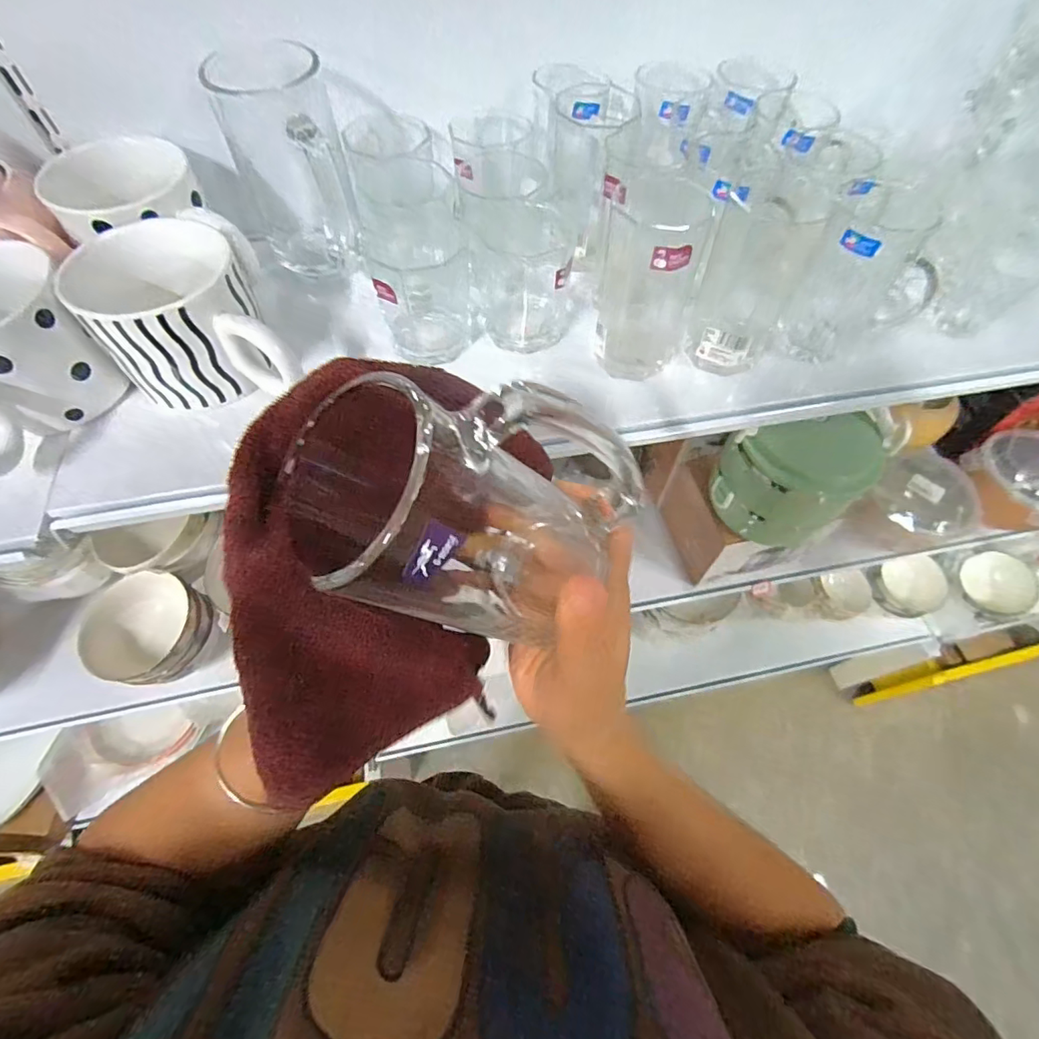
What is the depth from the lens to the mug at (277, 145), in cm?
38.8
